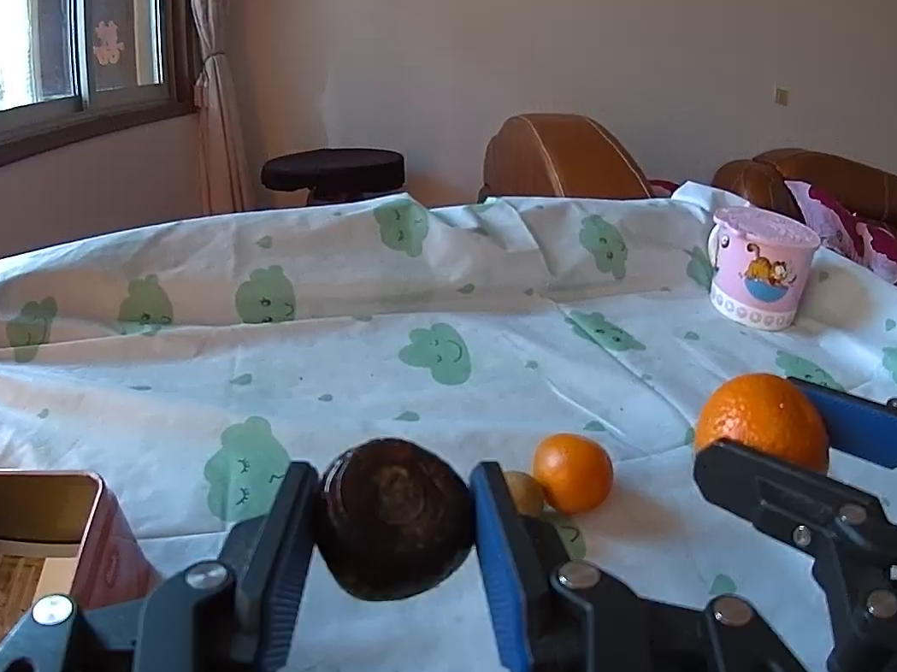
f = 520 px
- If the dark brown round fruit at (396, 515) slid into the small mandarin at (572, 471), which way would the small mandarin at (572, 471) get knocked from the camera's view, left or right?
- right
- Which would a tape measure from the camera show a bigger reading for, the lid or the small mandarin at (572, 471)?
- the lid
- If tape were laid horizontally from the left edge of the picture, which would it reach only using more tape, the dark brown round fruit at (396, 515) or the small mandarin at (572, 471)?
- the small mandarin
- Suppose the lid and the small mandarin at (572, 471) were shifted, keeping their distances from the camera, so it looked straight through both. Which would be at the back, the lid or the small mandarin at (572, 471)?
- the lid
